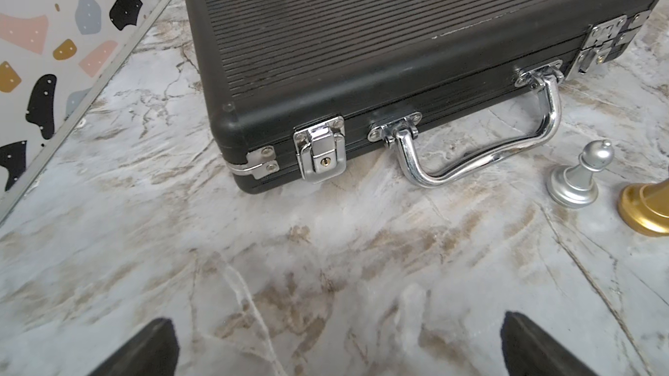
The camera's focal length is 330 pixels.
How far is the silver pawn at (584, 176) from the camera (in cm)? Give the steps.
True span ≈ 3.7 cm
Opposite edges: (554, 200), (613, 155)
Span in pixels = √((613 − 554)² + (200 − 155)²) = 74 px
Distance = focal length × true span / span in pixels = 330 × 3.7 / 74 = 16.5 cm
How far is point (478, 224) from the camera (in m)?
0.187
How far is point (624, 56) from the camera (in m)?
0.263
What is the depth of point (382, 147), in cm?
22.2
